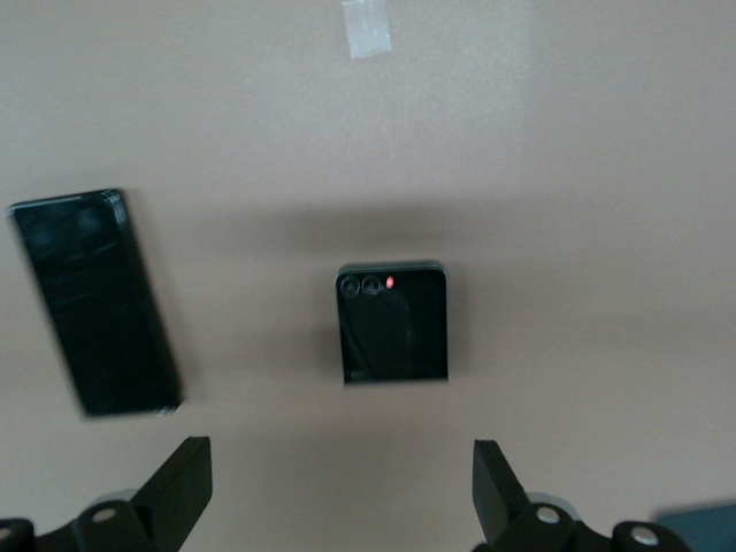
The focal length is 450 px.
What tool-frame translation puts the tip on the long slim black slab at (x=94, y=304)? Report lengths in centimetres. Answer in JSON. Count right and up and forward as positive.
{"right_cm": -17.7, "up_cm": 3.5, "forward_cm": 13.8}
Determine if the end effector, advanced 20cm along its pointing direction, would still be short of the tape scrap at (x=368, y=27). Answer in JSON.
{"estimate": false}
In the wrist camera image, what side-to-side and up-down translation aligns the tool tip with the tape scrap at (x=368, y=27)? Report lengths in centimetres. Answer in JSON. Positive means right and up.
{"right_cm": 0.8, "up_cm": 19.8}
How far apart are the fingertips and the small black phone at (x=395, y=329)? Report lengths in centimetres. Answer in JSON.
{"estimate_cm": 13.1}
